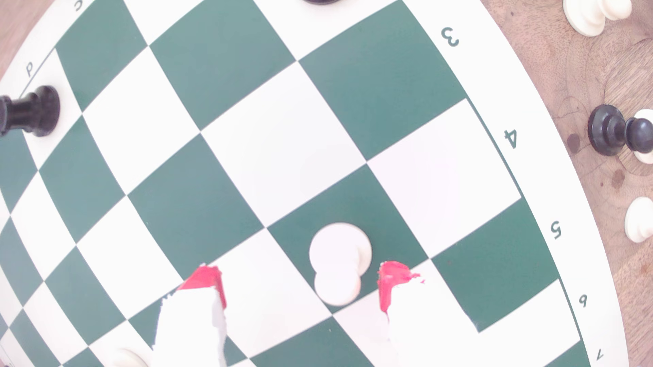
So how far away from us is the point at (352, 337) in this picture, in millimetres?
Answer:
137 mm
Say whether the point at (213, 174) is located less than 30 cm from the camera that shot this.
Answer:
yep
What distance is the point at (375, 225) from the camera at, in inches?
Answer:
5.1 in
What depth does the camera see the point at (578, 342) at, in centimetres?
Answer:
13.8 cm
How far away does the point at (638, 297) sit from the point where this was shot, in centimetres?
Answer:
13.6 cm
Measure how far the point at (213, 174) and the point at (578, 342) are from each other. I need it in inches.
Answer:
6.1 in
